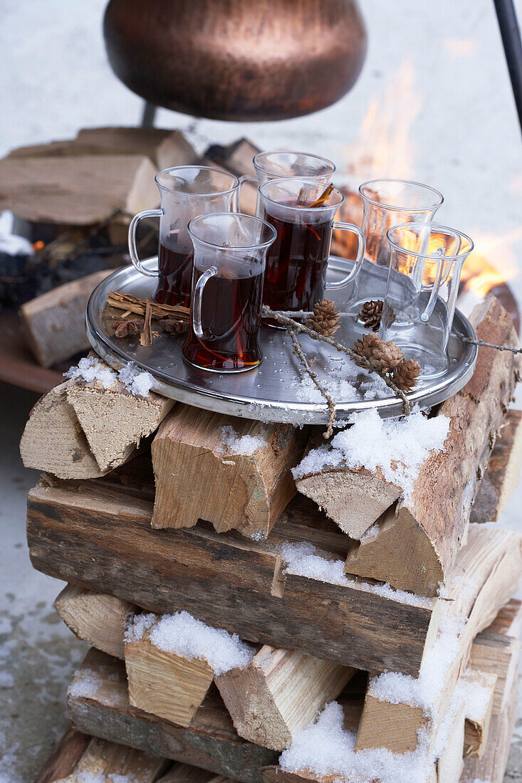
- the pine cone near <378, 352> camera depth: 99.3 centimeters
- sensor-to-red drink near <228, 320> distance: 98.2 centimeters
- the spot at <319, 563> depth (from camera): 100.5 centimeters
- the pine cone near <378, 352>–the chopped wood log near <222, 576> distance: 23.3 centimeters
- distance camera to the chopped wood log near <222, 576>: 102.8 centimeters
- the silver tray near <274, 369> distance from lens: 101.8 centimeters
